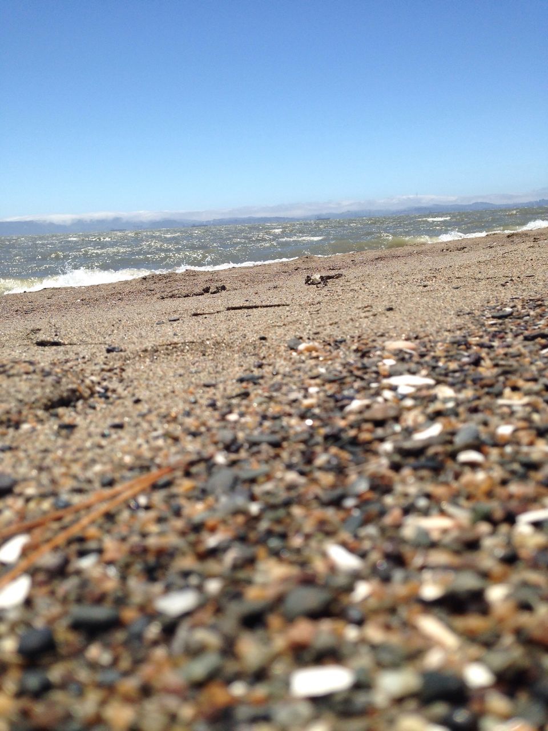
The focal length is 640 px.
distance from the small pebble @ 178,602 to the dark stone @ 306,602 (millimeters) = 27
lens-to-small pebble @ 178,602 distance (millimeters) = 137
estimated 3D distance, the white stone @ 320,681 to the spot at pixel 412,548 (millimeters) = 41
